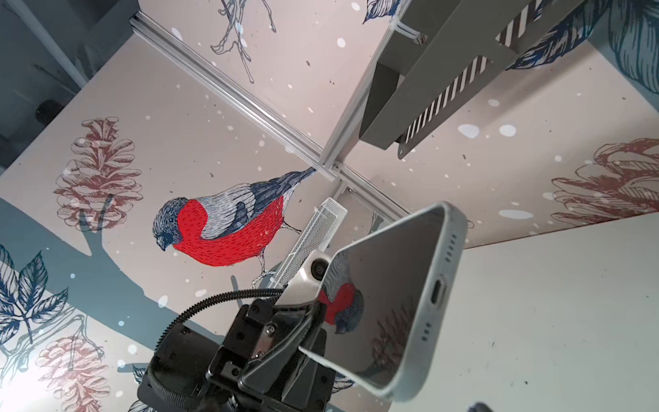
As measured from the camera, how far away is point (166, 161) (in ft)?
2.564

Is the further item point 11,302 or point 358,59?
point 11,302

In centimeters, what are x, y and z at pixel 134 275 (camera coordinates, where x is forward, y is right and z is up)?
(71.4, -41.6, -14.2)

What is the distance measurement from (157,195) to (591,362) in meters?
0.835

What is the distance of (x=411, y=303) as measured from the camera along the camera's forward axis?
11.6 centimetres

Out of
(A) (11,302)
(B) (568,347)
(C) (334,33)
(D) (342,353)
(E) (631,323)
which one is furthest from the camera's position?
(A) (11,302)

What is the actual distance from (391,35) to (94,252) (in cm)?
70.4

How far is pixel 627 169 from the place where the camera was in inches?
16.55

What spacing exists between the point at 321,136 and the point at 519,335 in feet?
1.839

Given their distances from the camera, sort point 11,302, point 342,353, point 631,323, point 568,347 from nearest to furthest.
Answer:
1. point 342,353
2. point 631,323
3. point 568,347
4. point 11,302

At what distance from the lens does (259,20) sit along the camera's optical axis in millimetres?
627

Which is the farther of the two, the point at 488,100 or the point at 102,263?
the point at 102,263

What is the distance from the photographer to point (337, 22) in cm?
52.8

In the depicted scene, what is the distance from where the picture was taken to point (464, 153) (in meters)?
0.583

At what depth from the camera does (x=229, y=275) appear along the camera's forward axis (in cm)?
75.6

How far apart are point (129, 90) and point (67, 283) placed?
16.52 inches

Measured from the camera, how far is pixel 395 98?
32.5 centimetres

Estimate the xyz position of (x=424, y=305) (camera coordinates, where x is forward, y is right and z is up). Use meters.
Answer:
(0.108, 0.033, -0.032)

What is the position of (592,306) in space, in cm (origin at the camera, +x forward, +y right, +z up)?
(41.8, 36.1, -13.0)

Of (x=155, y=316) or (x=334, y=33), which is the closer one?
(x=334, y=33)

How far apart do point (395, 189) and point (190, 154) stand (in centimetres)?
49.5

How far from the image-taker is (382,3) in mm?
461

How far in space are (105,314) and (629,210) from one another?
95.7 centimetres
